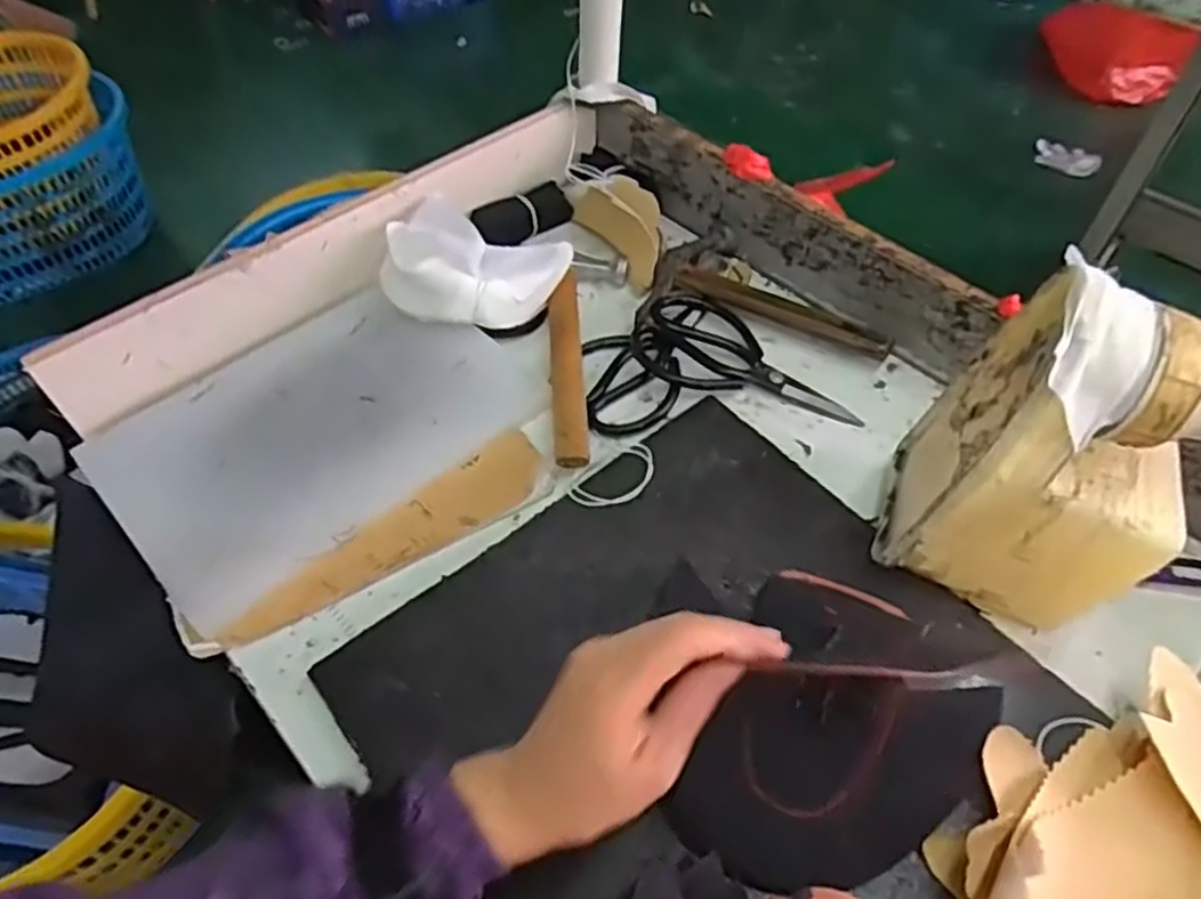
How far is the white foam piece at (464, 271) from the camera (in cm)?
67.3
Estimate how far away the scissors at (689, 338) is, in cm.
64.5
